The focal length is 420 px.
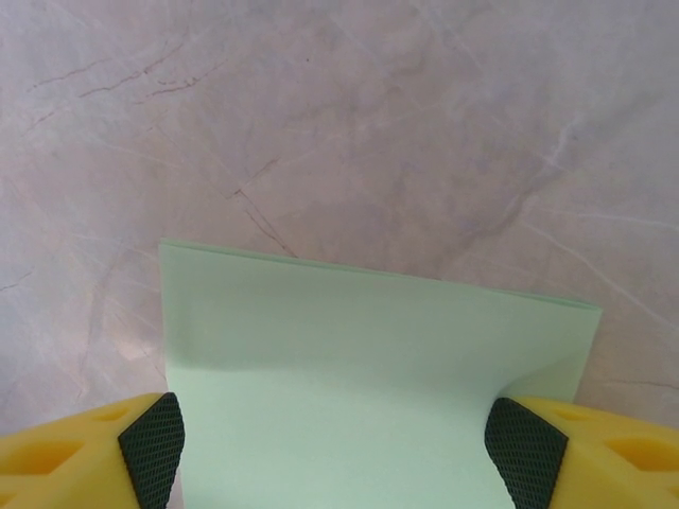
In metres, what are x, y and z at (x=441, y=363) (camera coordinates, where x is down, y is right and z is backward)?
(0.023, 0.023, -0.089)

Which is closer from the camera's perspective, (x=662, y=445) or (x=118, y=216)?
(x=662, y=445)

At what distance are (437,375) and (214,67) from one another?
79mm

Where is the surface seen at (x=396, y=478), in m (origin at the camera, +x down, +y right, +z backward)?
(0.055, 0.015, -0.103)

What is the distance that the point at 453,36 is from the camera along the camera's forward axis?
0.07 meters

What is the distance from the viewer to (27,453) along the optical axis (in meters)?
0.07

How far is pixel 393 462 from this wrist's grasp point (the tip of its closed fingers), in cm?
2.2

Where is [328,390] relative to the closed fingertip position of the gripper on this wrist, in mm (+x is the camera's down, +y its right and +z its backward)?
(-3, -3, -7)

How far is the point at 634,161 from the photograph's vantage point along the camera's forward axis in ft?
0.23

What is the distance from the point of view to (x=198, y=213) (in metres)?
0.09

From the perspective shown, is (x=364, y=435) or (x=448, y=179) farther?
(x=364, y=435)

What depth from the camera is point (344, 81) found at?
7.6 cm

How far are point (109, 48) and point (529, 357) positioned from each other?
0.11 meters

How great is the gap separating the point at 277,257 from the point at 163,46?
4.8 centimetres

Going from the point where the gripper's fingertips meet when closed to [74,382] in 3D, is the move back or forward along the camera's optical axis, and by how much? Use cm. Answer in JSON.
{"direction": "forward", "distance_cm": 3.0}

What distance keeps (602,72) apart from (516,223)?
2.7 centimetres

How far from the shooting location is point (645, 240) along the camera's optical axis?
0.236 feet

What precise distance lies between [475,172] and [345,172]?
0.02 m

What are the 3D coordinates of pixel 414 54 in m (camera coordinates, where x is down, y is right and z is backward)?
(-0.035, 0.014, -0.072)

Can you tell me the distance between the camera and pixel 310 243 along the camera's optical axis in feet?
0.29

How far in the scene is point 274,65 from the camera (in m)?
0.08

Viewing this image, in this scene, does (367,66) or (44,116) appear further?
(44,116)

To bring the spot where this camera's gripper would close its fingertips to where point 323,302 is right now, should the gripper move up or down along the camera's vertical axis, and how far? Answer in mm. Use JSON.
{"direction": "up", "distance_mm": 25}

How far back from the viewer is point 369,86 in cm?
7.5
